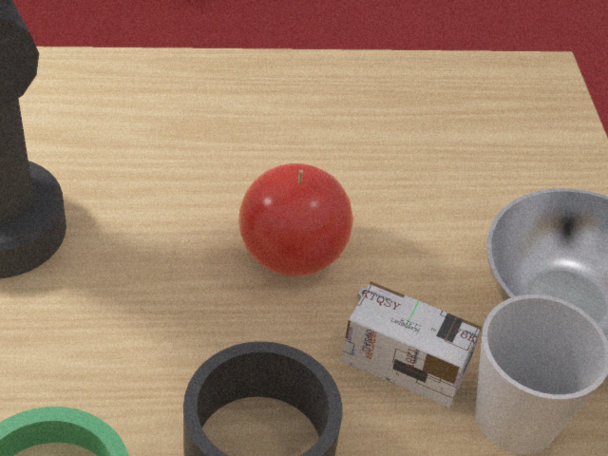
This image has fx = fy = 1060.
Distance of the box @ column 409, row 343 from the lens?
=> About 0.649 m.
What's the 3D distance pixel column 360, row 345 to the box @ column 409, row 343?
=> I'd say 0.036 m.
Work out how far the cup @ column 540, row 362 is from the camera's viewpoint.
=> Looks like 0.670 m.
Camera distance of pixel column 308, row 314?
=> Looks like 0.716 m.
